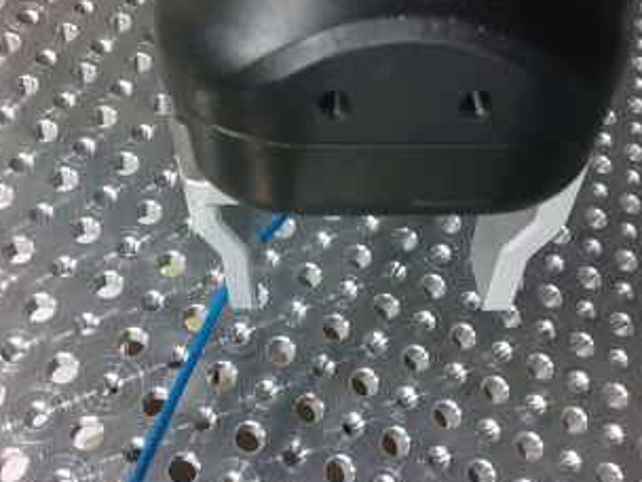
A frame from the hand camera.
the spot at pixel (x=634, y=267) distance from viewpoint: 9.8 in
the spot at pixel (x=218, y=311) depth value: 7.9 in
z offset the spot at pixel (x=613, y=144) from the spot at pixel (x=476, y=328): 2.3 in
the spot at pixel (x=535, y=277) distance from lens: 9.2 in
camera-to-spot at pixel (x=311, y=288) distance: 8.4 in
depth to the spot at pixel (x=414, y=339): 8.3 in
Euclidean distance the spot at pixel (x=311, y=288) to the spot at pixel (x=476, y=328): 2.3 in
